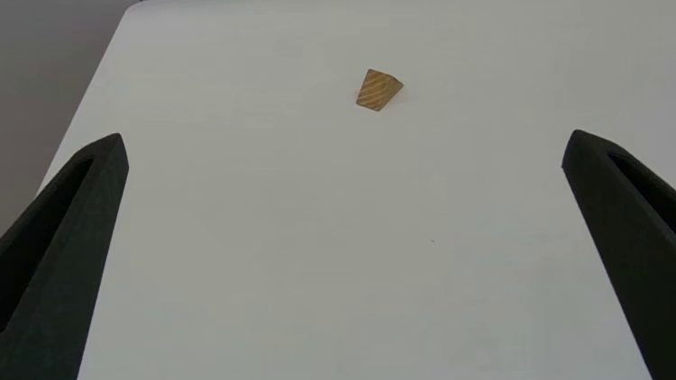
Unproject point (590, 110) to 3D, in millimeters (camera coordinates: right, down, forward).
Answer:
(220, -70, 515)

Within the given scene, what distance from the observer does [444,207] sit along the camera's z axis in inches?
17.26

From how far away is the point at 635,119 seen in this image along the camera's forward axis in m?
0.503

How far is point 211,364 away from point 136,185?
181 mm

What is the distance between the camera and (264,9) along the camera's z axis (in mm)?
673

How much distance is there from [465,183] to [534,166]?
5.9cm

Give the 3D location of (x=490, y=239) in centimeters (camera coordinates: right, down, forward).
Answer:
(10.7, 3.4, 41.5)

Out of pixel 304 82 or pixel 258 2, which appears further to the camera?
pixel 258 2

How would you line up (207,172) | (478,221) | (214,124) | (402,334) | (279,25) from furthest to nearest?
(279,25), (214,124), (207,172), (478,221), (402,334)

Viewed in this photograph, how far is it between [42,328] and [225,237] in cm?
35.4

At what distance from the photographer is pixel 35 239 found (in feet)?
0.282

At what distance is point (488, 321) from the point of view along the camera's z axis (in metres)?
0.369

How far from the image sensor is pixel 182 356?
0.358 metres

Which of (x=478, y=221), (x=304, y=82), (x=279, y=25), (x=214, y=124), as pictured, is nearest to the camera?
(x=478, y=221)

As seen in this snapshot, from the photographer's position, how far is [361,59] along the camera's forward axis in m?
0.588

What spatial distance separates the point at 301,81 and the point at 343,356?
29.5 cm

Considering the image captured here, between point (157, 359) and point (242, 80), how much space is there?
0.302m

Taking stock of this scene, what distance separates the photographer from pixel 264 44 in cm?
61.6

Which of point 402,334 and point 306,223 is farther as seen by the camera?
point 306,223

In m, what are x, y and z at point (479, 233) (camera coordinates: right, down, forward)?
(0.100, 0.031, 0.420)

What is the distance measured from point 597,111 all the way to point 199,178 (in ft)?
1.134

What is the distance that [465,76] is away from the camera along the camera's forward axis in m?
0.557
